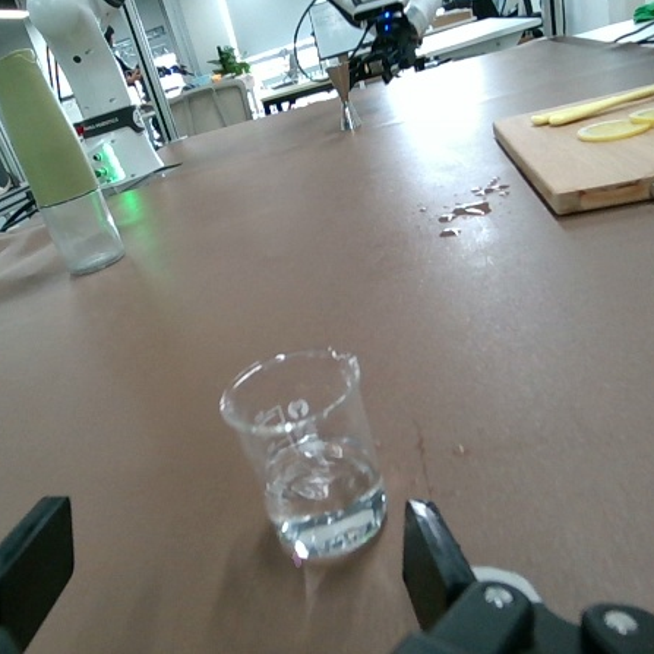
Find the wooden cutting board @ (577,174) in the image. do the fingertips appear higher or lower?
lower
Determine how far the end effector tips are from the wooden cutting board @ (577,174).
393 mm
